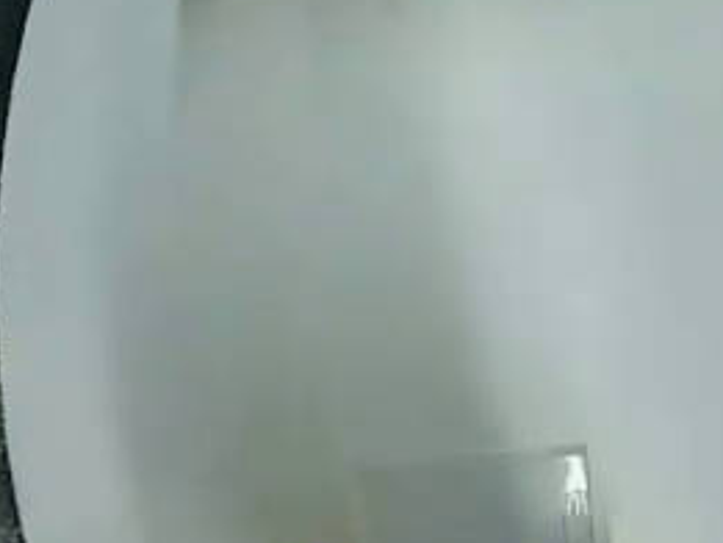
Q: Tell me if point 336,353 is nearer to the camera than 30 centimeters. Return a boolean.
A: true
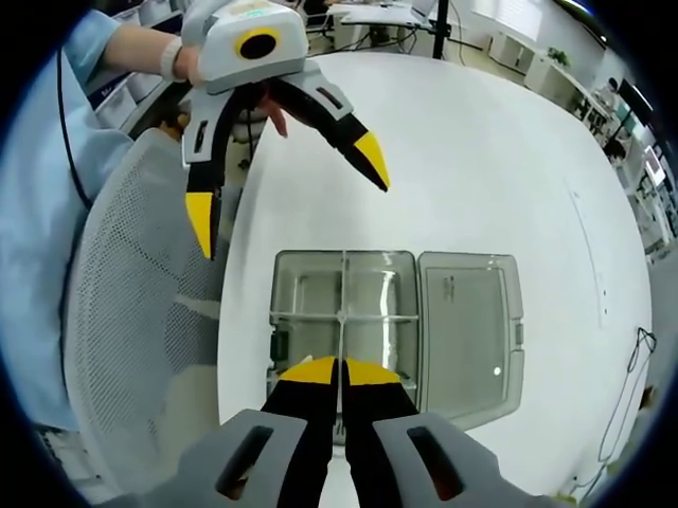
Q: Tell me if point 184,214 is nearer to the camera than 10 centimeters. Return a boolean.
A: false
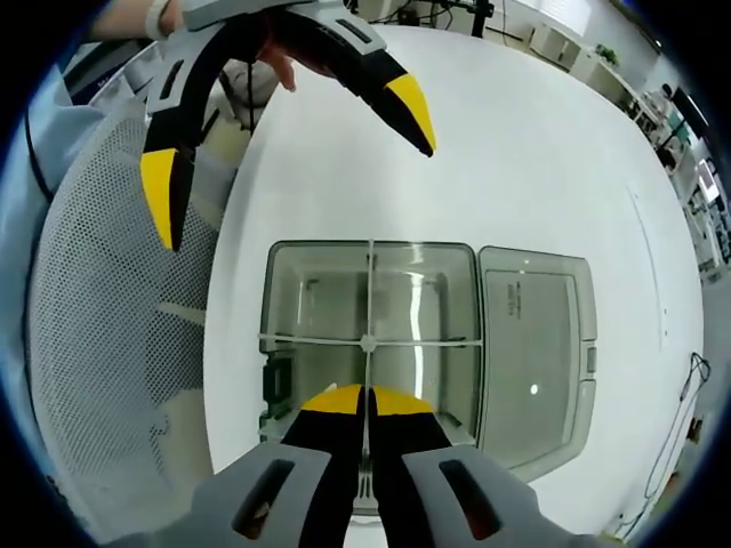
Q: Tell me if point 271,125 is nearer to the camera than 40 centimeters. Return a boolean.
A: true
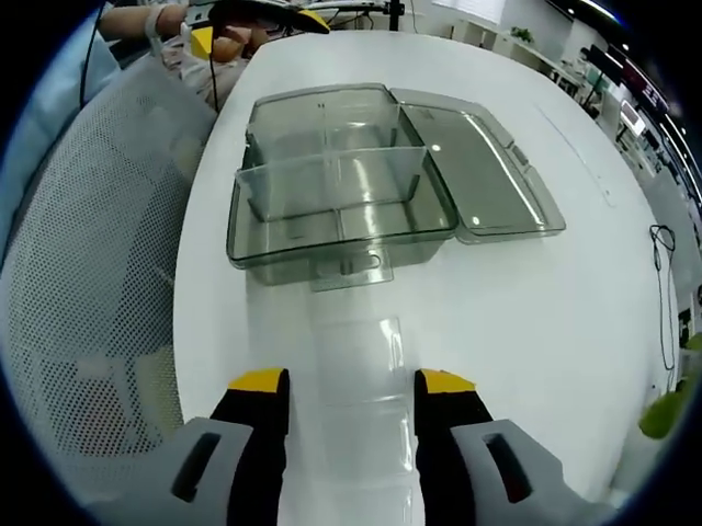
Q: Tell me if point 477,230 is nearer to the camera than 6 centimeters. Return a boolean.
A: false
